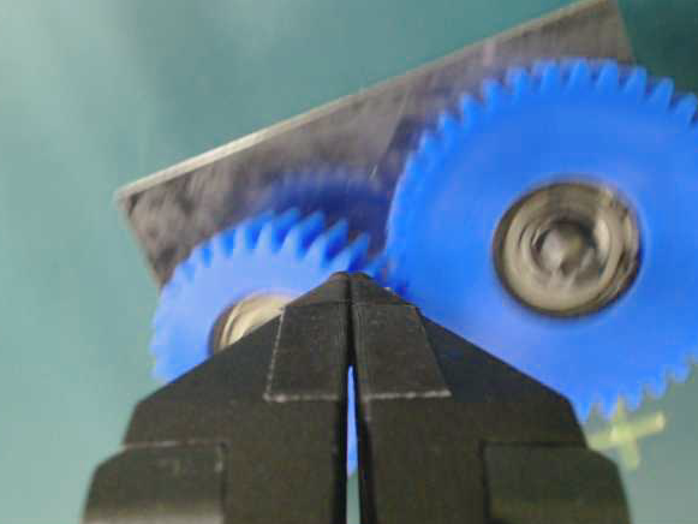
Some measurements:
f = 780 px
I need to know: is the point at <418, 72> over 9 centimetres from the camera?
yes

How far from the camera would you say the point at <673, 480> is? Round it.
26 centimetres

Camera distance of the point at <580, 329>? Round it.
19 centimetres

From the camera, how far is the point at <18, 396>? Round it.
27 centimetres

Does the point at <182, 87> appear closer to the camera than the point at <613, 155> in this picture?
no

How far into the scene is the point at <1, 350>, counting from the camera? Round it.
26 centimetres

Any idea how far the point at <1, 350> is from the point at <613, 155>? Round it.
20 centimetres

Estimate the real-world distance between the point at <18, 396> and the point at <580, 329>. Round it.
19 centimetres

